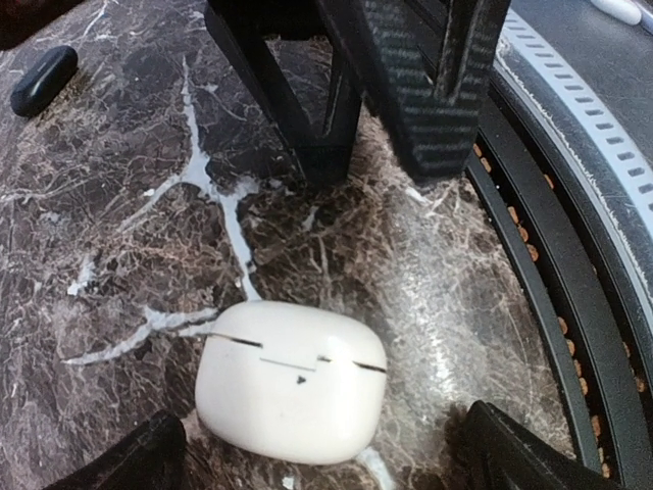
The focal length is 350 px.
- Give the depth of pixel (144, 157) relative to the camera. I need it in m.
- Looks like 0.152 m.
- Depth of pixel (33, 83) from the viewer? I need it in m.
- I'd say 0.169 m.
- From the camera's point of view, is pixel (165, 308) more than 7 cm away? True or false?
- True
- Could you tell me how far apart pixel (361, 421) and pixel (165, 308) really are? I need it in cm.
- About 8.0 cm apart.
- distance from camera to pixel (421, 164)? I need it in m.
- Around 0.062 m.
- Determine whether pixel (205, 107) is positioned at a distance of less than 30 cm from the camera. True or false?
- True
